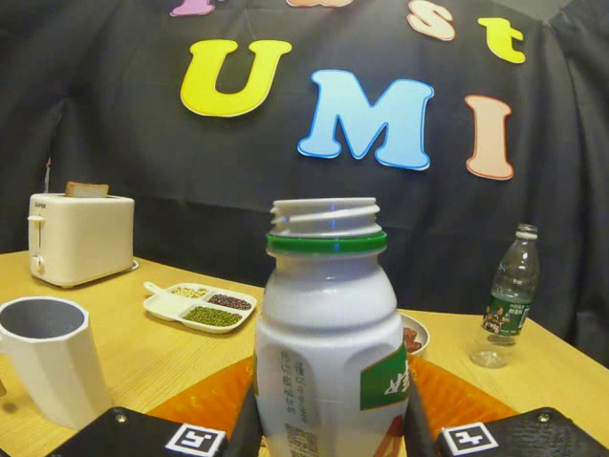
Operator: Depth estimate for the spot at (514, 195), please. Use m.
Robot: 0.733m, roughly.
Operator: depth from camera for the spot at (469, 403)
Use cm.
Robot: It's 8.3cm away.
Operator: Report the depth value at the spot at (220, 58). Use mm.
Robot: It's roughly 779mm from the lens.
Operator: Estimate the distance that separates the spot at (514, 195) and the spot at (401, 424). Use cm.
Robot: Straight line: 86.7cm.
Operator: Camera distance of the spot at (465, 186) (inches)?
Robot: That's 29.4in.
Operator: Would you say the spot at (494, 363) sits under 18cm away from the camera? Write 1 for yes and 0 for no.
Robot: 0
